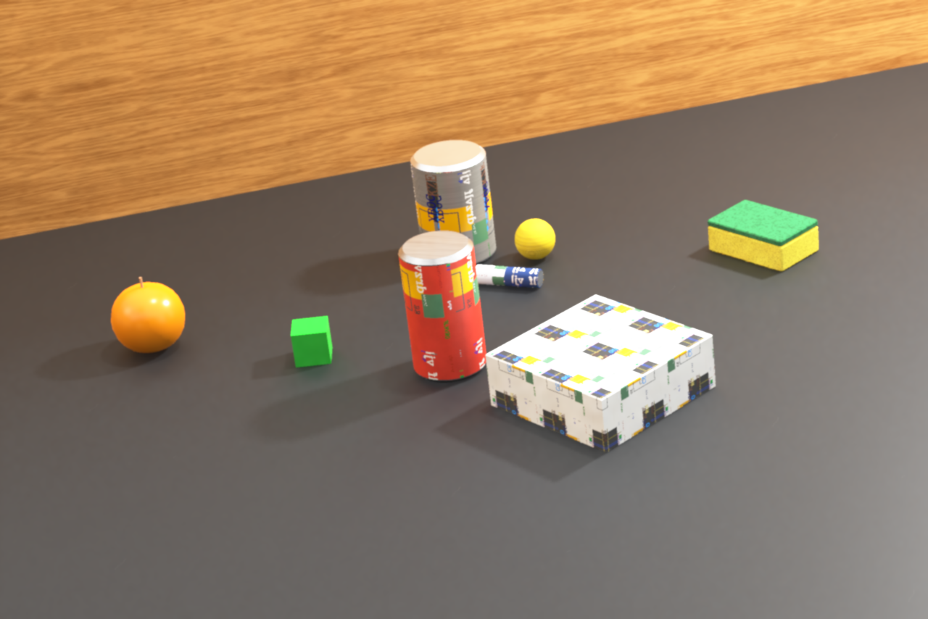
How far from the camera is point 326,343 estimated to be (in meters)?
1.969

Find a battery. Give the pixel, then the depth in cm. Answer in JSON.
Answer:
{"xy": [510, 276], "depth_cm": 207.1}

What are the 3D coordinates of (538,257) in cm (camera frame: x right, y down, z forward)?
(7.3, -5.1, 211.8)

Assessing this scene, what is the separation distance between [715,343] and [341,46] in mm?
634

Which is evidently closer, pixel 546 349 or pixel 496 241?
pixel 546 349

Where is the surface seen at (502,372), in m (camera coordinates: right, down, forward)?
(0.032, 0.054, 1.844)

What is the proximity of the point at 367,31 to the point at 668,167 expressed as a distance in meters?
0.359

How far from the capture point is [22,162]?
91.33 inches

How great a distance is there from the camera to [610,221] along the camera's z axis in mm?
2192

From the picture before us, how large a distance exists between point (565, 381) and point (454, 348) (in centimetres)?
14.5

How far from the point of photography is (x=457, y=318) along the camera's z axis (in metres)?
1.891

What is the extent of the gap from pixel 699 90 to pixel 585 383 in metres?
0.771

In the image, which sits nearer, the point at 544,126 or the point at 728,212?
the point at 728,212

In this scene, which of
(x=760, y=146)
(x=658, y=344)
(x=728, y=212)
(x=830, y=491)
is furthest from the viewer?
(x=760, y=146)

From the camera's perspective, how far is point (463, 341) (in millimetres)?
1903

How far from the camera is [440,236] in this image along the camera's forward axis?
75.08 inches

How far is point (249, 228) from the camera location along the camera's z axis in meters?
2.275

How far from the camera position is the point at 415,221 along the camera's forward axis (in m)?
2.245
